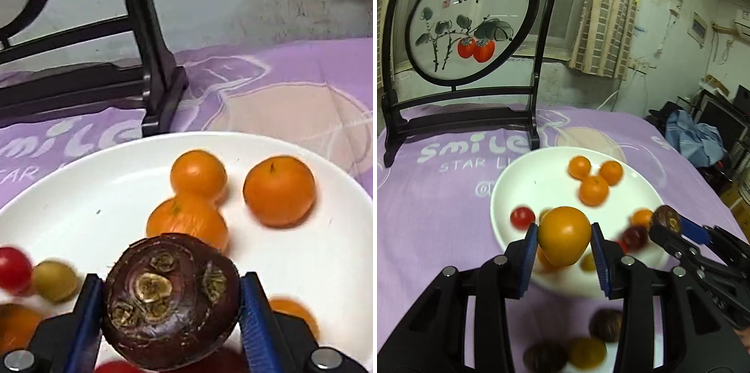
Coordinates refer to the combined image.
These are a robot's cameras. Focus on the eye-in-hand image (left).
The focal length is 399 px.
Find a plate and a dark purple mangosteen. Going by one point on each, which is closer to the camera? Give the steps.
Plate: at (362, 252), depth ≈ 18.1 cm
Dark purple mangosteen: at (171, 301), depth ≈ 10.0 cm
Depths: 10.0 < 18.1
Closer: dark purple mangosteen
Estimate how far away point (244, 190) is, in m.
0.234
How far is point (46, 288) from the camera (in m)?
0.209
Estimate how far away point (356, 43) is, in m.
0.411
